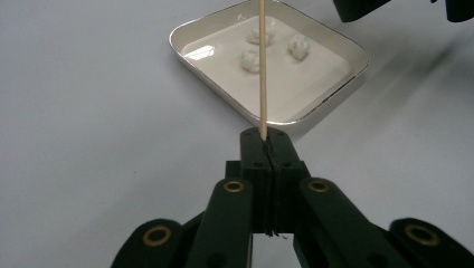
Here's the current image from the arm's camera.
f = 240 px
Where along the depth axis is the dough ball at (299, 45), counting from the camera? A rough figure will do.
Answer:
9 inches
Is the dough ball at (299, 45)'s width under 0.34 inches?
Answer:
no
What's the z-distance of the tray from the camera? A rough figure will do.
Answer:
9 inches
